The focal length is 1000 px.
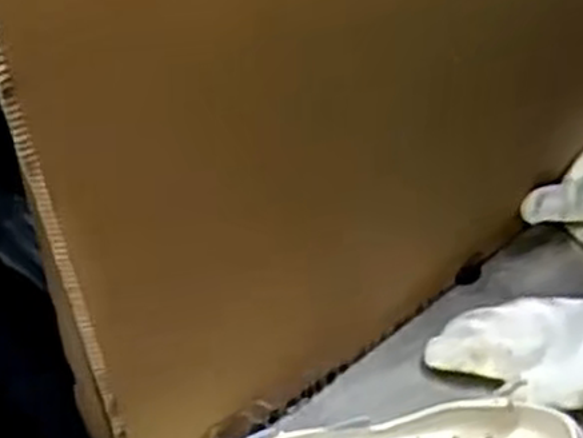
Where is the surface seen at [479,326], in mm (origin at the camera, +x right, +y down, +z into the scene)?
(140, 80, 738)

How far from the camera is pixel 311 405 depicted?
709 millimetres

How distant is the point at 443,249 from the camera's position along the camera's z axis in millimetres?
801

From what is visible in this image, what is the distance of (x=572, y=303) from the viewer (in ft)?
2.467

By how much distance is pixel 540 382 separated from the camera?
72.6 centimetres

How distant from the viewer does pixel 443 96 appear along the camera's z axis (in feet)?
2.553

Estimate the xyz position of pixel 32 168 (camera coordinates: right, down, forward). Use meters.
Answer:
(-0.118, -0.022, 0.457)

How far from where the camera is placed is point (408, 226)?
2.620 feet

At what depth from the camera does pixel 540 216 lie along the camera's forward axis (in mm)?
801

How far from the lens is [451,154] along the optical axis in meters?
0.793

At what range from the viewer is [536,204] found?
80.5cm
